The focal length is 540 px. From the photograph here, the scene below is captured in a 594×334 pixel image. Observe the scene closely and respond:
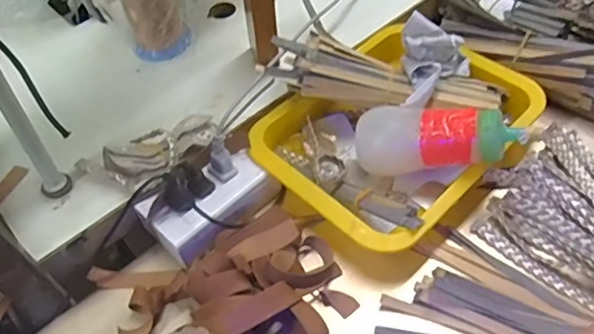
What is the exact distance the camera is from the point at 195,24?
643 mm

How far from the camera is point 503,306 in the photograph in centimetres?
43.0

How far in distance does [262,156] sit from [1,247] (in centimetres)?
22.4

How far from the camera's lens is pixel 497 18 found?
59.8 centimetres

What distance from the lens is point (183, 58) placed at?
61.9cm

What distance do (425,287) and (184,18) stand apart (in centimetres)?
41.0

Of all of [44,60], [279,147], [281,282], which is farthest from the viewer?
[44,60]

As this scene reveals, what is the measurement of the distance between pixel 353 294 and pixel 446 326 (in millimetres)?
81

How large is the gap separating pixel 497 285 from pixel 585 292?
6.8cm

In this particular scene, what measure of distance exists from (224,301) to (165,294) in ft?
0.221

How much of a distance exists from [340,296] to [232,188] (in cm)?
13.8

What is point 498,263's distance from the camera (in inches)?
18.19

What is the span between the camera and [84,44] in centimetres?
63.6

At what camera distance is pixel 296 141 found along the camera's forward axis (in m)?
0.550

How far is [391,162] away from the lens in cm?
50.7

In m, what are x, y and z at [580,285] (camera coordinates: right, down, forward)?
(0.232, 0.097, 0.442)

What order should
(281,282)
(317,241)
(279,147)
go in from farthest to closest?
(279,147) > (317,241) > (281,282)

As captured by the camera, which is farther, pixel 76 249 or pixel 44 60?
pixel 44 60

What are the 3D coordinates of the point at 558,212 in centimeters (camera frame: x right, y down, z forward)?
(22.5, 4.0, 46.5)

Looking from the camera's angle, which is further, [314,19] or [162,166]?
[314,19]

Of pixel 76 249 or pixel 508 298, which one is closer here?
pixel 508 298

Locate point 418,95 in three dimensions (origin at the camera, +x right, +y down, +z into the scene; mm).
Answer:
(114, -67, 504)

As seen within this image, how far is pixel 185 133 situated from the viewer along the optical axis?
0.518 metres
